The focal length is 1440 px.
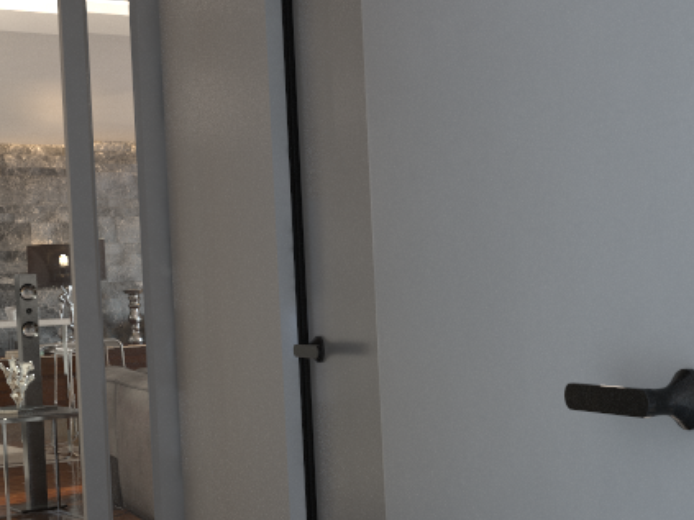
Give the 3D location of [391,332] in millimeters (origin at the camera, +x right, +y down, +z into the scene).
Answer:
(66, 106, 2125)

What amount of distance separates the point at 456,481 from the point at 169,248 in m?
2.53

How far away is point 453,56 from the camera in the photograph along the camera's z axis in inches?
74.0

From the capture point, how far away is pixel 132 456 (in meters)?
4.27

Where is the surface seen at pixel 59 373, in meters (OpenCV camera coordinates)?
(-2.37, 0.95, 12.54)

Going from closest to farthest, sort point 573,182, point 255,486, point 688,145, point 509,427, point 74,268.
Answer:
point 688,145 → point 573,182 → point 509,427 → point 255,486 → point 74,268

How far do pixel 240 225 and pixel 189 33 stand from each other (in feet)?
2.24

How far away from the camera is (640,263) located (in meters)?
1.45

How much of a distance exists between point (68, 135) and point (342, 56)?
1432mm

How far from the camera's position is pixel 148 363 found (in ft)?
14.1

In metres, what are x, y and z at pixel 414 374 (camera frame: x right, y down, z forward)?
(0.10, 0.16, 2.05)

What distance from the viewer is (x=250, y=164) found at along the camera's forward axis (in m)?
3.48

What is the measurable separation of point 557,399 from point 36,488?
267 inches

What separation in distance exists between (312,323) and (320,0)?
705mm

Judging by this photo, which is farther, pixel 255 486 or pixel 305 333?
pixel 255 486

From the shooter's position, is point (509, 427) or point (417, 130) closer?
point (509, 427)

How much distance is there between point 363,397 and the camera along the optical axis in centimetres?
296

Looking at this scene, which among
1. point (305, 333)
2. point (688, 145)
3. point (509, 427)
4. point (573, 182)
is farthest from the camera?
point (305, 333)

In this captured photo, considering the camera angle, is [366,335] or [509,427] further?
[366,335]

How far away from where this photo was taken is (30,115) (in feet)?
36.5

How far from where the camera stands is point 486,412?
182cm

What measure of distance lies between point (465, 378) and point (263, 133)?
1.59 meters

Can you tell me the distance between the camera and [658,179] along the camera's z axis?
141 centimetres
